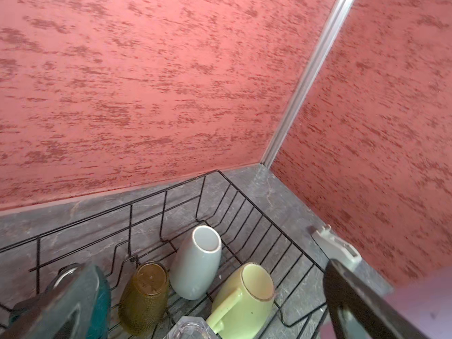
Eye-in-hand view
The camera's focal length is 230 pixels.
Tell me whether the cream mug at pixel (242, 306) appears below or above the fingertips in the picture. Below
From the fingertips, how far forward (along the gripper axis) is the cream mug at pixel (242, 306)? Around 13.8 cm
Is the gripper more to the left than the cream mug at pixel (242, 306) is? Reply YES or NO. YES
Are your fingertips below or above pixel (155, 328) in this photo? Above
